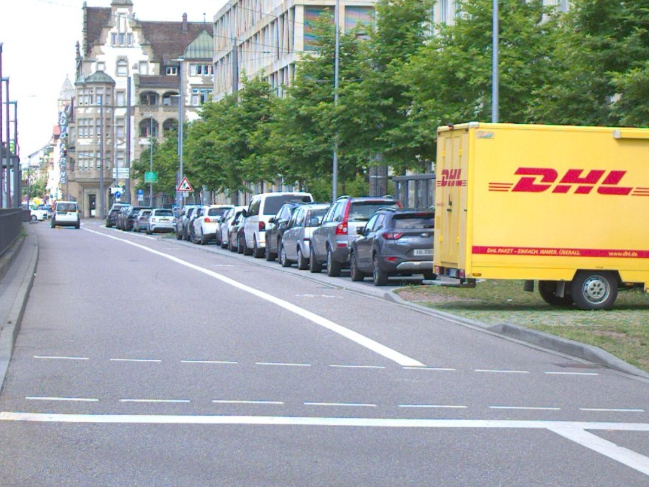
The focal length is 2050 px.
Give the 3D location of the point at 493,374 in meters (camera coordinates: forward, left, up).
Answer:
(16.57, -1.36, -1.05)

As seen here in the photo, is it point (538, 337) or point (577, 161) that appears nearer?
point (538, 337)

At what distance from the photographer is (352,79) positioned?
64.8 m

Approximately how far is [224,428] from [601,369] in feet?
20.2

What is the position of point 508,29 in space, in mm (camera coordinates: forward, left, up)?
(48174, -4288, 4982)

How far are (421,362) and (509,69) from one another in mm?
31843

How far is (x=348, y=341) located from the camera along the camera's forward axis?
1978cm

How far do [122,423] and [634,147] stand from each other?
19.8 m

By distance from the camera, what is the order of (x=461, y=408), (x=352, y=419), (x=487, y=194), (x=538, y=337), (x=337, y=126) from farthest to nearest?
1. (x=337, y=126)
2. (x=487, y=194)
3. (x=538, y=337)
4. (x=461, y=408)
5. (x=352, y=419)

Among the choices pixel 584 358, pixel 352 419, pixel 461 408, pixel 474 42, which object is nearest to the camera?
pixel 352 419

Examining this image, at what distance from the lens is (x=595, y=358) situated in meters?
19.0

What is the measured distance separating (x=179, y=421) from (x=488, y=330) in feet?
32.8

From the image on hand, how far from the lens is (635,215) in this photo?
102 feet

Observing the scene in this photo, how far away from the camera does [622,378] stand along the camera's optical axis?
1681 centimetres

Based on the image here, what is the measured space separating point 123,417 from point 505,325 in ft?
36.2

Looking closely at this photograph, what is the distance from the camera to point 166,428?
12.3 m

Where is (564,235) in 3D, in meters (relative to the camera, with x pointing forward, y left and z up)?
(30.90, -3.60, 0.12)

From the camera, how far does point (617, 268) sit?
1229 inches

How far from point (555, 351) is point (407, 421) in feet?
23.2

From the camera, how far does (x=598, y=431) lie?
41.3 ft

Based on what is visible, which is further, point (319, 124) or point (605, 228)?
point (319, 124)

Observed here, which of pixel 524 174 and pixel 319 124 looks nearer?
pixel 524 174

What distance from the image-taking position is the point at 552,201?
3089 centimetres
